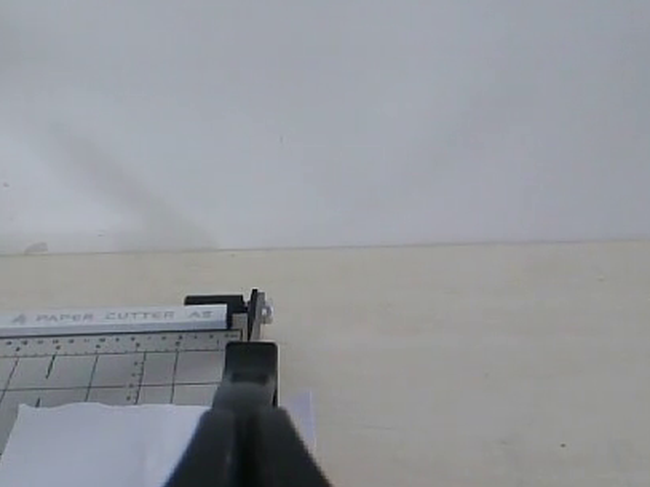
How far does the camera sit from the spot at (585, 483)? 45.2 cm
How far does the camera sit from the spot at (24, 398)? 44.8 cm
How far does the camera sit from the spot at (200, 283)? 61.1 cm
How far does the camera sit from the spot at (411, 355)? 53.8 cm
